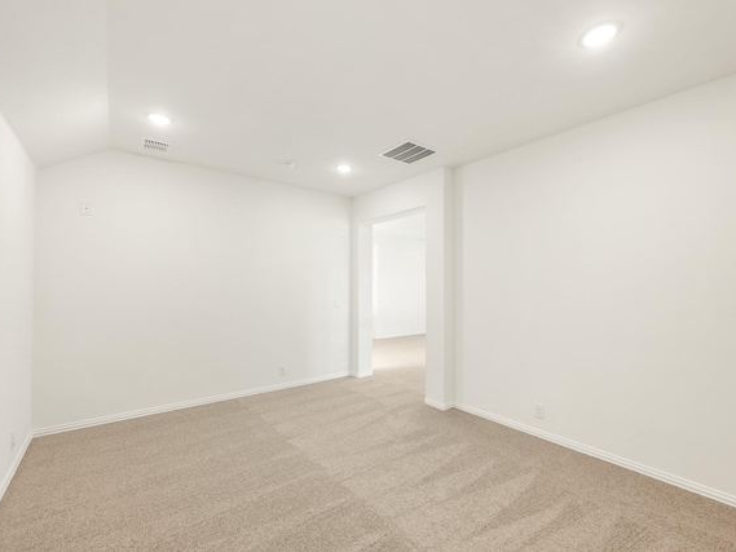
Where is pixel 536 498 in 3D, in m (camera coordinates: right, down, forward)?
(1.09, 1.44, 2.22)

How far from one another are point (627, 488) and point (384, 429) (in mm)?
1887

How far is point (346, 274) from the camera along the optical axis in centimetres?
544

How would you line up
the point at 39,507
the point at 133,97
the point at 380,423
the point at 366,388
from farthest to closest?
1. the point at 366,388
2. the point at 380,423
3. the point at 133,97
4. the point at 39,507

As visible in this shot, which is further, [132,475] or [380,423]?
[380,423]

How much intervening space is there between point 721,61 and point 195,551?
4.08 m

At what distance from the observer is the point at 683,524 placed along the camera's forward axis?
1980 mm

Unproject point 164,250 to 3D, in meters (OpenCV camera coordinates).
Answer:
(-2.23, -0.28, 3.87)

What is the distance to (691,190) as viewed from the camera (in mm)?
2343

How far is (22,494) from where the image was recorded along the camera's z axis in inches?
91.1

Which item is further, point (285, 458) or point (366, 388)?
point (366, 388)

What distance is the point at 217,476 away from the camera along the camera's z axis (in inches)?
99.5

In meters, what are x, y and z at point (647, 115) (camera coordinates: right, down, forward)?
(2.09, -1.20, 2.55)

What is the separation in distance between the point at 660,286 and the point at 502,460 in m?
1.75

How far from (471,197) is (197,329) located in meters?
3.47

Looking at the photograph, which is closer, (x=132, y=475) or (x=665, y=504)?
(x=665, y=504)

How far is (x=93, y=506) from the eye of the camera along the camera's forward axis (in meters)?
2.20

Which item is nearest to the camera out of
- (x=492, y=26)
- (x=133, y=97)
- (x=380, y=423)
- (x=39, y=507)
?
(x=492, y=26)

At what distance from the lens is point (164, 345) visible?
385 cm

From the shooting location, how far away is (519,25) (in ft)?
5.97

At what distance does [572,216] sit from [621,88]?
100cm

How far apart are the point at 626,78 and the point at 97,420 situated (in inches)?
207

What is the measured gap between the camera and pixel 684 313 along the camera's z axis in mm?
2363
